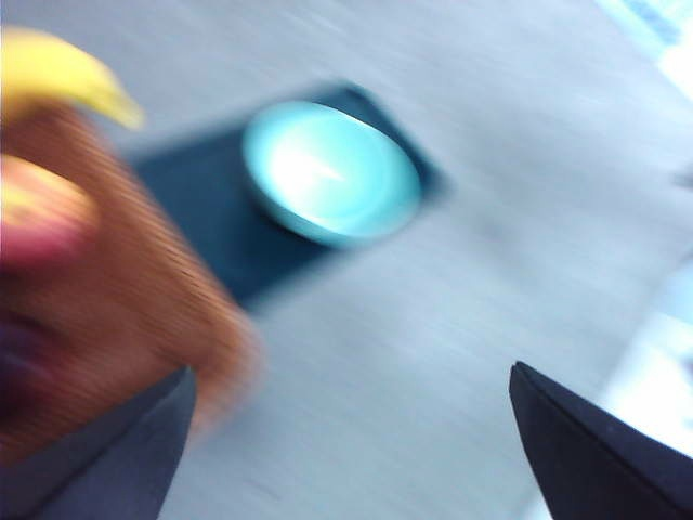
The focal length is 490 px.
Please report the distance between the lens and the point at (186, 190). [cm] The camera is 39.8 cm from the point at (186, 190).
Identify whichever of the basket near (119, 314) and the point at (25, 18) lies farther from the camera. The point at (25, 18).
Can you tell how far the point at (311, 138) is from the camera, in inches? Around 16.9 in.
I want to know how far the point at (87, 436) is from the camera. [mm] About 89 mm.
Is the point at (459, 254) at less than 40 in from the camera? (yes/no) yes
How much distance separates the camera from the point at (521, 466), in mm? Around 389 mm.
